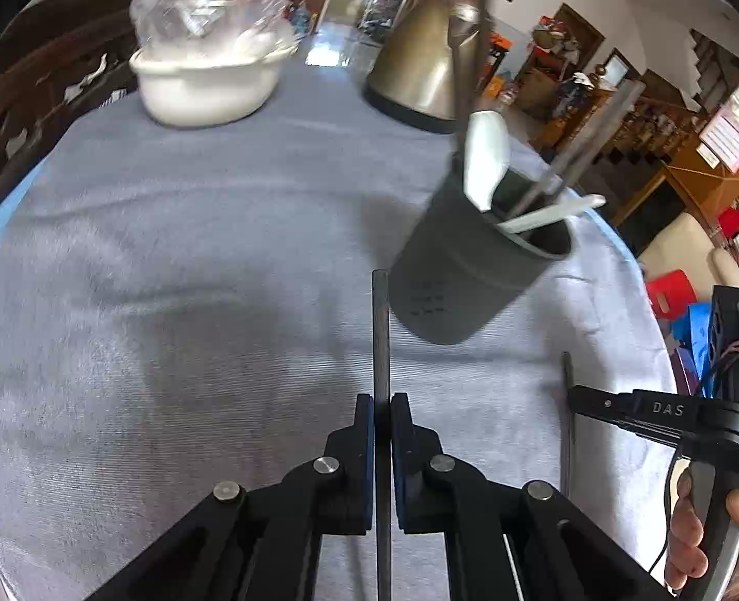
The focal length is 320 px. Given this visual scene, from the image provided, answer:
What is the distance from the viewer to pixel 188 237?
20.9 cm

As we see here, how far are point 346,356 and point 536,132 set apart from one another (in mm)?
4043

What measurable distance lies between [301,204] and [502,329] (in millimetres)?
203

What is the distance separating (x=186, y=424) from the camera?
0.477 ft

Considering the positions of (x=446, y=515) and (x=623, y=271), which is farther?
(x=623, y=271)

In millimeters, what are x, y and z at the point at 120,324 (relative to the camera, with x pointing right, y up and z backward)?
(-161, -12, -158)

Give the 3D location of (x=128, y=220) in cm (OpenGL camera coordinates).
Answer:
(-19.6, 6.8, -19.8)

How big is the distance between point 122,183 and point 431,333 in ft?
1.00

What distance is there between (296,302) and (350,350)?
0.05 m

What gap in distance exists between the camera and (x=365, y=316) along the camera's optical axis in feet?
0.72

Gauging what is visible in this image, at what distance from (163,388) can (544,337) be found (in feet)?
1.01

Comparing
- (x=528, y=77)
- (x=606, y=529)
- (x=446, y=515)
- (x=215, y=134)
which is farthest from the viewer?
(x=528, y=77)

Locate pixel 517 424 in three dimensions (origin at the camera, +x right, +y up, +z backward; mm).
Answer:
(113, -93, -209)

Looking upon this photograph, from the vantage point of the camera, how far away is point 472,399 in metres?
0.21

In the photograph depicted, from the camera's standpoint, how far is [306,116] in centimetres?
35.6

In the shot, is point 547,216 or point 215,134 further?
point 215,134

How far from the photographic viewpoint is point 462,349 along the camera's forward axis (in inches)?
9.06

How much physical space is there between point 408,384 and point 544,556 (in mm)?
162

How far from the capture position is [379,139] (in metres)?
0.37

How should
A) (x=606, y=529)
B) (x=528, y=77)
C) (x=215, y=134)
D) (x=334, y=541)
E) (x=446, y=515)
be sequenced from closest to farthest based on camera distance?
(x=446, y=515) → (x=334, y=541) → (x=606, y=529) → (x=215, y=134) → (x=528, y=77)

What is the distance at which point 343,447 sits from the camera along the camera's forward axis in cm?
8.5

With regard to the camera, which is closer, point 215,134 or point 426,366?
point 426,366

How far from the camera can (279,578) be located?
0.129 ft
